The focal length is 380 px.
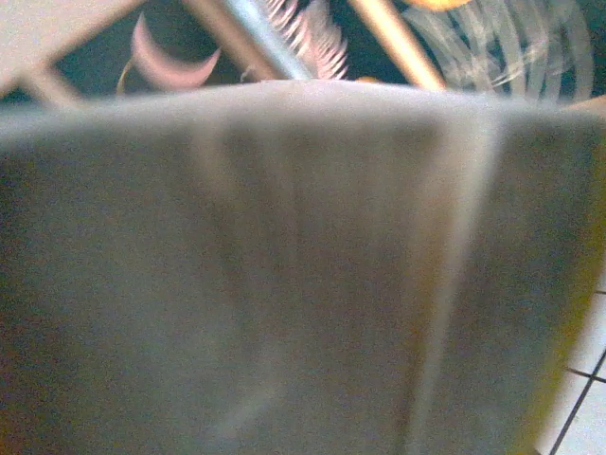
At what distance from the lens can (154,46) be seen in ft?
2.414

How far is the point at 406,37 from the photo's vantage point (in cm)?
61.1

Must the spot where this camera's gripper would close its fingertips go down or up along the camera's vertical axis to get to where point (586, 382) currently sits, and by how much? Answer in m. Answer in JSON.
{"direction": "down", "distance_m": 0.108}

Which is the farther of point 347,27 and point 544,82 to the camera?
point 347,27

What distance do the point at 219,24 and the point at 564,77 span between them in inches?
25.49

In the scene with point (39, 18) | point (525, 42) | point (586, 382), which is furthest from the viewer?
point (39, 18)

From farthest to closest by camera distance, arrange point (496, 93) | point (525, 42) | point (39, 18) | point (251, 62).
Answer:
point (251, 62) → point (39, 18) → point (496, 93) → point (525, 42)

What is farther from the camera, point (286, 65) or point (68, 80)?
point (286, 65)

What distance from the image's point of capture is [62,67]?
0.662 m

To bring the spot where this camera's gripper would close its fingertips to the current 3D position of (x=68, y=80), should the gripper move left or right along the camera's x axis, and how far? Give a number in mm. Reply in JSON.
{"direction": "left", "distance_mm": 423}

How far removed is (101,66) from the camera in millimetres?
692

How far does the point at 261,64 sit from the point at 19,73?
0.447 meters

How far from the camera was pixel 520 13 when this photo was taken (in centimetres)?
47.2

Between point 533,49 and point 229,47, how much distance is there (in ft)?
1.882

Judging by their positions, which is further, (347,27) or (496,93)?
(347,27)

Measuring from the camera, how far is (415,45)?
61.1 cm

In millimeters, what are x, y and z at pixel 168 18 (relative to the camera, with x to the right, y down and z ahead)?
(-272, -430, 748)

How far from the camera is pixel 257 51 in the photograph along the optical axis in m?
0.818

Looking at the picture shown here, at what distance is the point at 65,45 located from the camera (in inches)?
26.24

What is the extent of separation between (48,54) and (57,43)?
0.088 ft

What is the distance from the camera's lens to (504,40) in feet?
1.666

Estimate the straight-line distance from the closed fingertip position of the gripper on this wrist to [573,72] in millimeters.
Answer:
571

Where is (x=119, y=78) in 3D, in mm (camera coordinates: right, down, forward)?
(-348, -291, 705)

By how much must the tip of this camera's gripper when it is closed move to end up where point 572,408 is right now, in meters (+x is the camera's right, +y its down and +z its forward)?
(0.246, 0.128, 0.248)

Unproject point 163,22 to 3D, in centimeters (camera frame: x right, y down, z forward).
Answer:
(-28.0, -42.0, 74.5)

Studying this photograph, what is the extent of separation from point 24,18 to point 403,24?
64.2 cm

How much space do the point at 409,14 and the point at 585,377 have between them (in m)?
0.537
